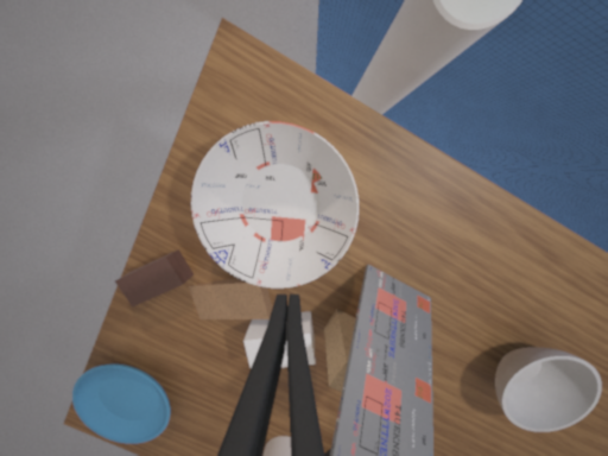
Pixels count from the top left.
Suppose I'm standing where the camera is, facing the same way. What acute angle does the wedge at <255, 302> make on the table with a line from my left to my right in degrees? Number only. 12
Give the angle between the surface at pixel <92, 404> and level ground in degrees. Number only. 29
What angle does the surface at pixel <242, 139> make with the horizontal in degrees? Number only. 59
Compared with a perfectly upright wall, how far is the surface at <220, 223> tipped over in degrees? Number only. 35
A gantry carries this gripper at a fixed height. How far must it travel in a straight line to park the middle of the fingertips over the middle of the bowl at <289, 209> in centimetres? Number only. 4.2
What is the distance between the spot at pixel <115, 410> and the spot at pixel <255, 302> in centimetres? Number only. 29.4
